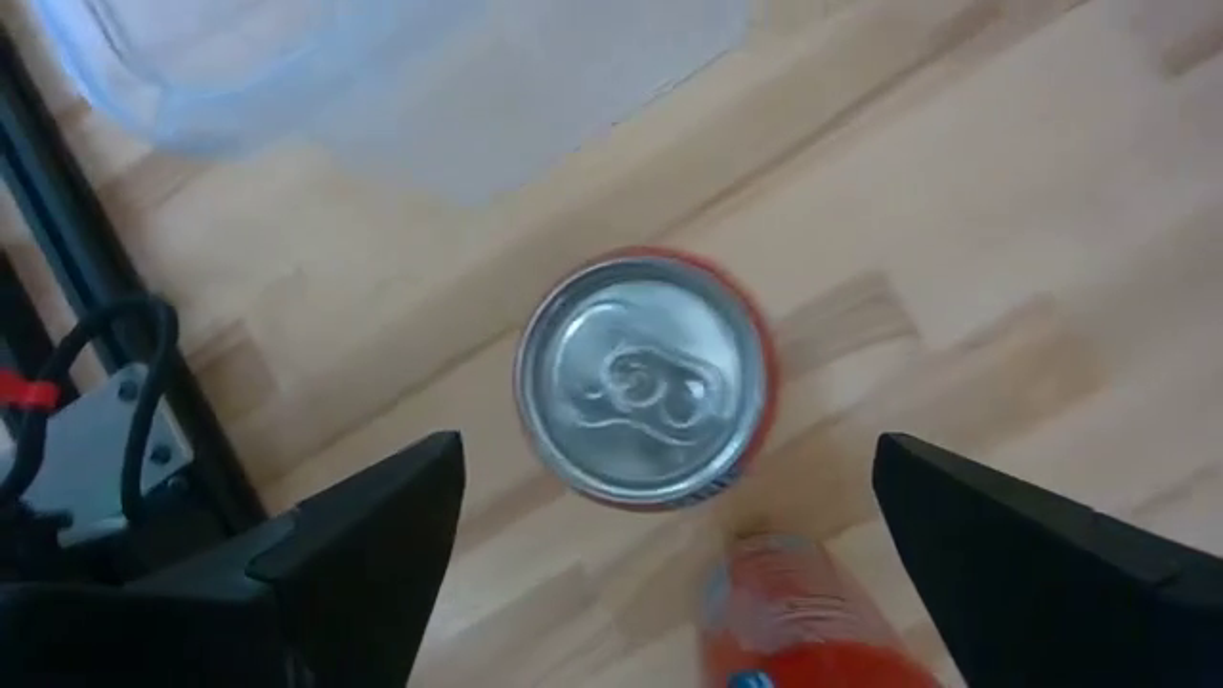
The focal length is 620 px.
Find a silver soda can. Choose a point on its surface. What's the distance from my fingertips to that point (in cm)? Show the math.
Where the fingertips would meet: pixel (674, 458), depth ~ 11.0 cm
Silver soda can: pixel (646, 362), depth ~ 13.9 cm
Forward = object depth - fingertip depth = 13.9 - 11.0 = 2.9 cm
Right of the fingertips ~ -0.3 cm
Down from the fingertips ~ -1.6 cm
Total distance = sqrt(forward**2 + right**2 + down**2) = sqrt(2.9**2 + (-0.3)**2 + (-1.6)**2) = 3.3 cm
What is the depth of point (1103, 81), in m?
0.240
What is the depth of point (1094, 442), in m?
0.238
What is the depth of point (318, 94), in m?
0.278
